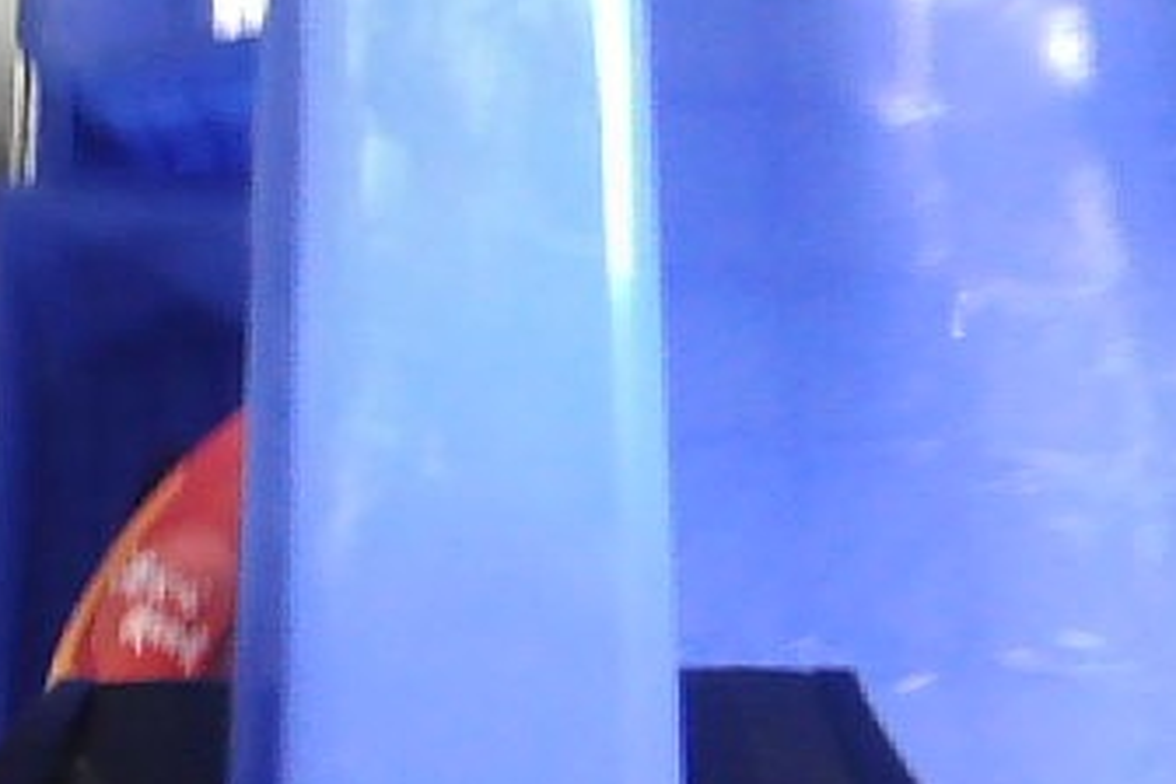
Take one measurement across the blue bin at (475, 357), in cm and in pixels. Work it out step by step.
Physical span ~ 2.1 cm
Opposite edges: (258, 365), (664, 351)
Apparent span = sqrt((664 - 258)**2 + (365 - 351)**2) = 406 px
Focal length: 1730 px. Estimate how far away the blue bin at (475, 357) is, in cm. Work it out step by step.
Distance from the camera = focal length * physical span / apparent span = 1730 * 2.1 / 406 = 8.9 cm
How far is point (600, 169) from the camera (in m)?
0.09
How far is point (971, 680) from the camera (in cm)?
27.3
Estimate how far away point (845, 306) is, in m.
0.29
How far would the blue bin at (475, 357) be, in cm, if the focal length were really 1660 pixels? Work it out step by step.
Distance from the camera = focal length * physical span / apparent span = 1660 * 2.1 / 406 = 8.6 cm
